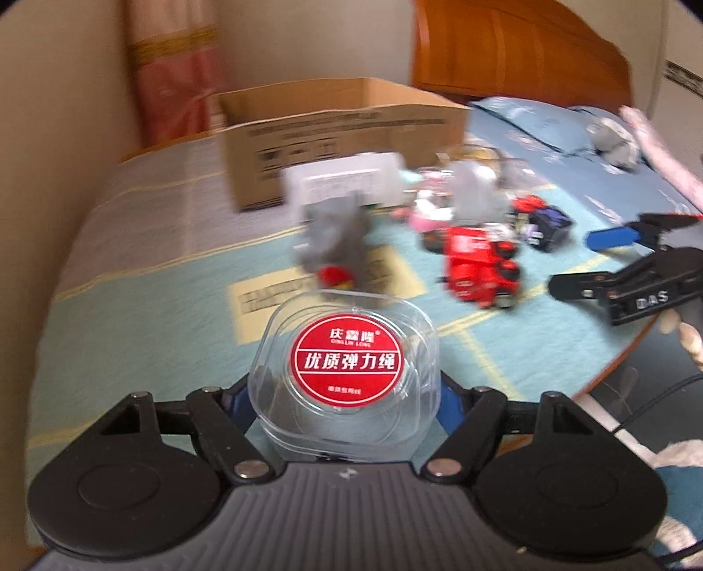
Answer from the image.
Pixel (x=427, y=176) sits 0.224 m from the camera.
In the comparison between pixel (x=151, y=107) and pixel (x=126, y=222), the closer to the camera is pixel (x=126, y=222).
From the look of it, pixel (x=585, y=123) is 0.902 m from the camera.
Between pixel (x=209, y=398) and pixel (x=515, y=52), the one lying at greater depth is pixel (x=515, y=52).
From the viewpoint of this photo, pixel (x=320, y=426) is 0.111 m away.
The real-world distance between pixel (x=585, y=123) and pixel (x=151, y=107) is approximately 1.472 m.
Pixel (x=209, y=398) and pixel (x=126, y=222) are 0.265 m apart.
